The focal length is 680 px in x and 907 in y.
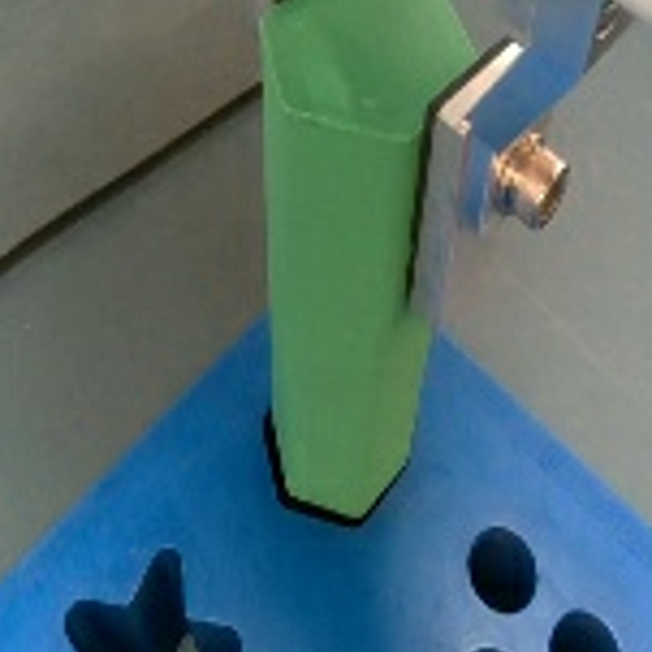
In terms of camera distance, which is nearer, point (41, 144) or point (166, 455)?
point (166, 455)

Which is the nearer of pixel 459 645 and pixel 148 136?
pixel 459 645

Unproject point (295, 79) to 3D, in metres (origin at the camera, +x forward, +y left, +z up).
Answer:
(0.121, 0.005, 0.033)

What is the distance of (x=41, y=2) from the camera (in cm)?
29.1

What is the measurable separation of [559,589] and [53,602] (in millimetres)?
134

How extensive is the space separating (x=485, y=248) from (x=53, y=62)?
20.0cm

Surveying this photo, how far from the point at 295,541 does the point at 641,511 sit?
0.138 metres

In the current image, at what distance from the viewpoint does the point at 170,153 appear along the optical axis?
1.087 feet

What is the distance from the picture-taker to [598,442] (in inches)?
10.23

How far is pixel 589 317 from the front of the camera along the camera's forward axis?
288mm

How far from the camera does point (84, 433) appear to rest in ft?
0.845

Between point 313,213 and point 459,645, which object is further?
point 459,645

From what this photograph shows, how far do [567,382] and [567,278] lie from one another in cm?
4.3

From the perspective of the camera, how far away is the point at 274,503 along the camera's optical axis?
19.1cm

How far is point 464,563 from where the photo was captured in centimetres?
18.3

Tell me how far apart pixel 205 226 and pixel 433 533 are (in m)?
0.168

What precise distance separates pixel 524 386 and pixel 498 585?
3.32 inches

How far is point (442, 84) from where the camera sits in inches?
4.77

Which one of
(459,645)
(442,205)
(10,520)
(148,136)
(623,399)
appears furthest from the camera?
(148,136)

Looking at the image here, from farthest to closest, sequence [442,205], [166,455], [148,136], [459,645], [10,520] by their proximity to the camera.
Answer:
[148,136]
[10,520]
[166,455]
[459,645]
[442,205]

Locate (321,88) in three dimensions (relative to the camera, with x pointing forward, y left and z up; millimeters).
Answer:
(120, 1, 31)

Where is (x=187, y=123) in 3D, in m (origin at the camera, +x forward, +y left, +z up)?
(0.328, 0.067, 0.073)

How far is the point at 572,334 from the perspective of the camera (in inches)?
11.19
